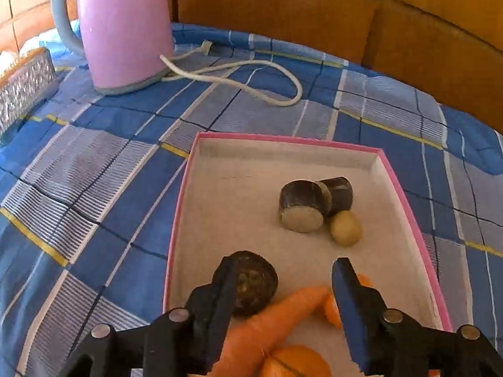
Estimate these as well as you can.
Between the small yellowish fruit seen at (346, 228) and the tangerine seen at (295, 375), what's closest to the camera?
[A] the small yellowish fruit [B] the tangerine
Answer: B
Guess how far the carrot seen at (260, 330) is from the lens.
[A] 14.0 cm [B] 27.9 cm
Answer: A
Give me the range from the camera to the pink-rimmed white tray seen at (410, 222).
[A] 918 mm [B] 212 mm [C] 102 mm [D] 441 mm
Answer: B
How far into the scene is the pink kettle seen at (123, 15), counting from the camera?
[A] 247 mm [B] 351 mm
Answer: A
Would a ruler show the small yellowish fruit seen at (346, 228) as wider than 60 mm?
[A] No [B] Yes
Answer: A
